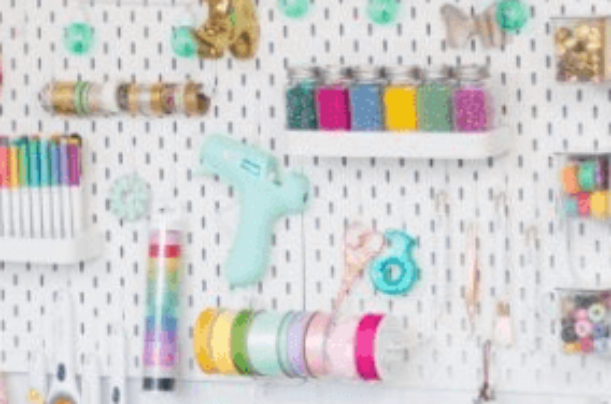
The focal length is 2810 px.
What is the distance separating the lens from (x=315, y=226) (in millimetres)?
4341

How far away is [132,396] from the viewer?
4519 mm

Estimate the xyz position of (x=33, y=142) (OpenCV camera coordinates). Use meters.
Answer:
(-0.43, -0.09, 4.48)

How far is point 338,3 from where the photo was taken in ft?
14.2

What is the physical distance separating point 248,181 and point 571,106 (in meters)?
0.52

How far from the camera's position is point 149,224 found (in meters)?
4.46

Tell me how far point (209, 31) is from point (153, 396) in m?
0.60

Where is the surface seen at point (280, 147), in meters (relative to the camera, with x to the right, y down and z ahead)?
(-0.04, -0.09, 4.37)

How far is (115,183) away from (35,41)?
27 cm

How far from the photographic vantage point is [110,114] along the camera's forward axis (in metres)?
4.48

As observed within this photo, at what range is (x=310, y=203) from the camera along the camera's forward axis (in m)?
4.35

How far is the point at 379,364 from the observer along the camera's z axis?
13.8 feet

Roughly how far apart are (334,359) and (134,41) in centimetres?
63

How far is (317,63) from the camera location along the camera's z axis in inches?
171

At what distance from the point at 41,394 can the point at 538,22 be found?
40.7 inches

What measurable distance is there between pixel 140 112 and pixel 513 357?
72cm

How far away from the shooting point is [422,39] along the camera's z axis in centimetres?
426

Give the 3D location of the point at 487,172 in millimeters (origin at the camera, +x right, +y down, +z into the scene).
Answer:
(273, -44, 4223)
